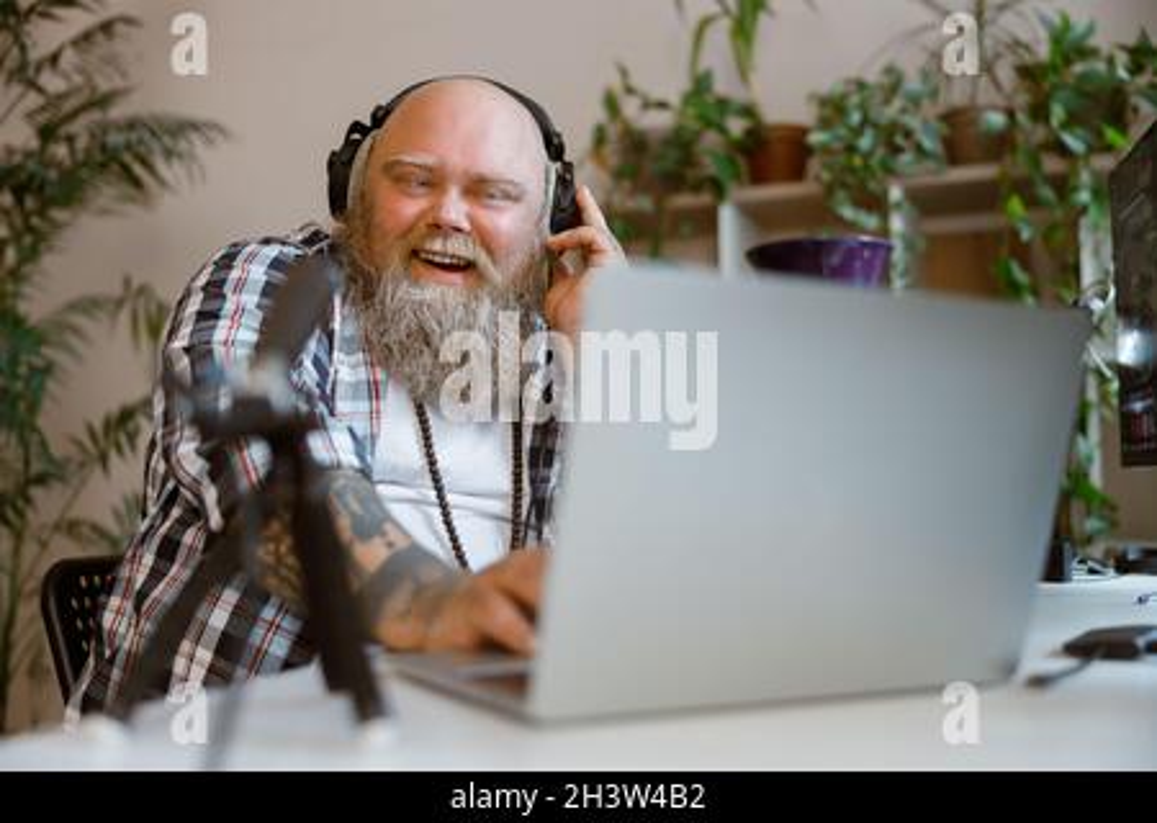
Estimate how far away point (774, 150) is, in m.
2.539
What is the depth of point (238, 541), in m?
0.589
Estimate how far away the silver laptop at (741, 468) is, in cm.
54.9
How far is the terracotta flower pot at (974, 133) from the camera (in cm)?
239.1
